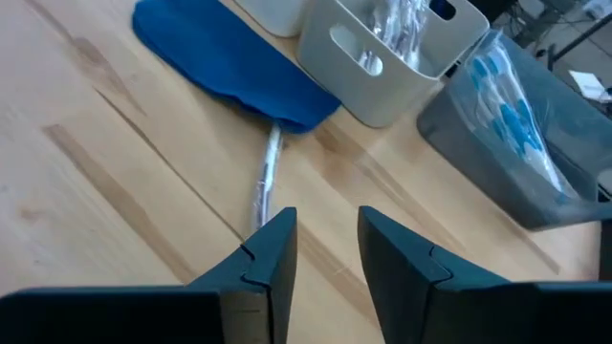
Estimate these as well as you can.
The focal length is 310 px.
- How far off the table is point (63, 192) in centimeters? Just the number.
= 0.0
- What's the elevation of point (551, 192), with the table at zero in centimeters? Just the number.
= 4.6
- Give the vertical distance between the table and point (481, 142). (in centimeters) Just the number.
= 4.0
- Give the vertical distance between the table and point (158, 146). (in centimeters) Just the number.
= 0.0
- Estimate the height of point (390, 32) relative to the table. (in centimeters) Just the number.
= 4.1
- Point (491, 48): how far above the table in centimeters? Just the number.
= 7.1
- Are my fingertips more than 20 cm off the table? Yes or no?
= no
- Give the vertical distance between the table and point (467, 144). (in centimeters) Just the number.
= 2.9
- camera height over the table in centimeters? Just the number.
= 20.8
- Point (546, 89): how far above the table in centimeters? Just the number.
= 6.6
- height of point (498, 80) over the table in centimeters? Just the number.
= 5.6
